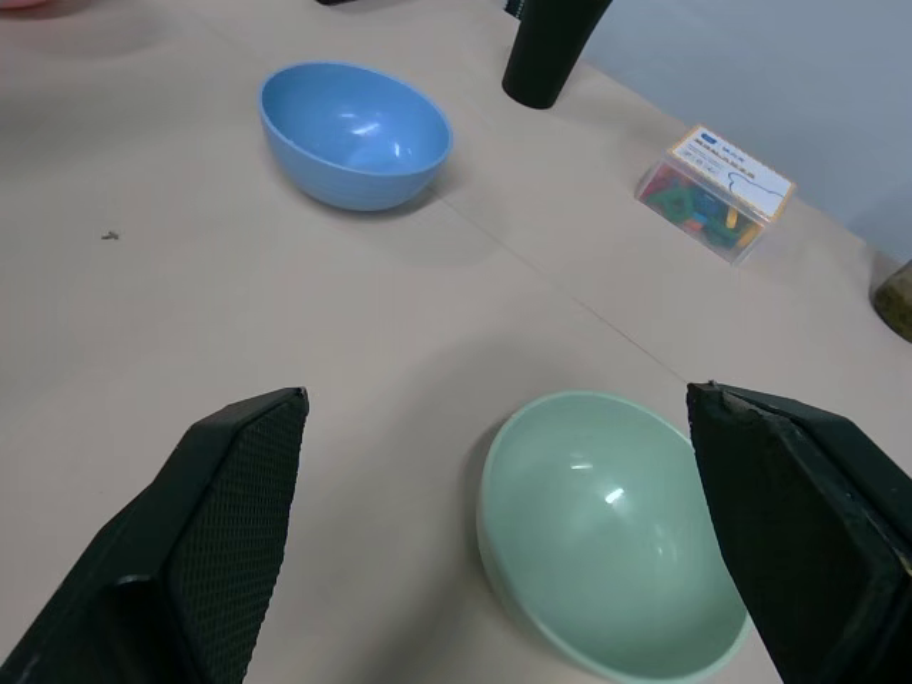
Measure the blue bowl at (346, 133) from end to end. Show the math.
Actual size ≈ 12.5 cm
Opposite edges: (261, 91), (433, 177)
Size in pixels = sqrt((433 - 261)^2 + (177 - 91)^2) = 192 px
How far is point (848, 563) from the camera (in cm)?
6.0
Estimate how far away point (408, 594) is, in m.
0.252
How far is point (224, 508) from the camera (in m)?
0.068
